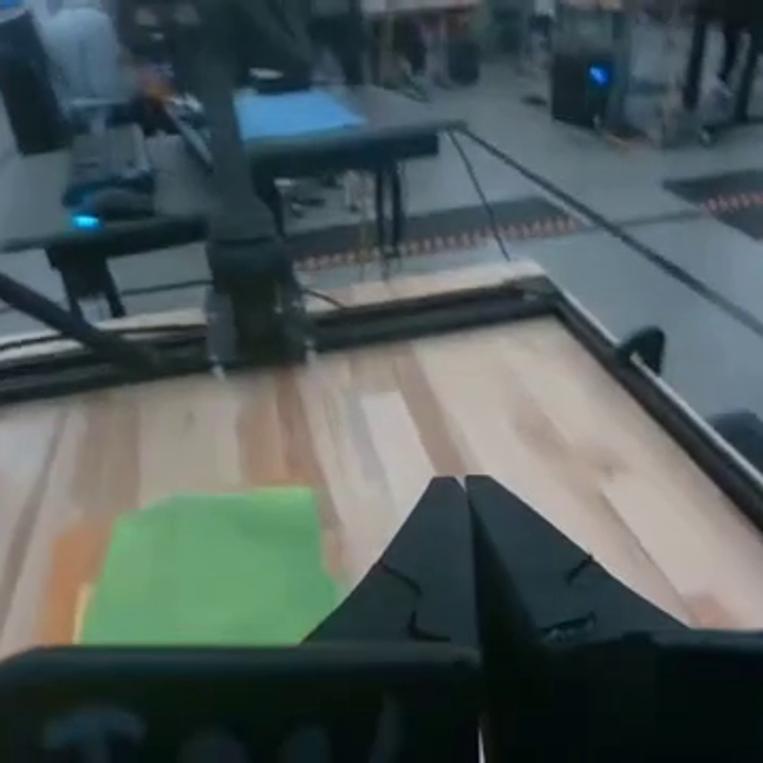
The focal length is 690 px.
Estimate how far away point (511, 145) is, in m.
4.833
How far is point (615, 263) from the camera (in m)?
3.114
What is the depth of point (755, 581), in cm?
50.1
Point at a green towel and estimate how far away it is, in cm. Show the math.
Pixel: (217, 581)
Edge pixels: (103, 570), (323, 565)
Apparent span = sqrt((323 - 103)^2 + (570 - 565)^2) = 220 px
Physical span ≈ 13.8 cm
Depth = focal length * physical span / apparent span = 690 * 13.8 / 220 = 43.3 cm
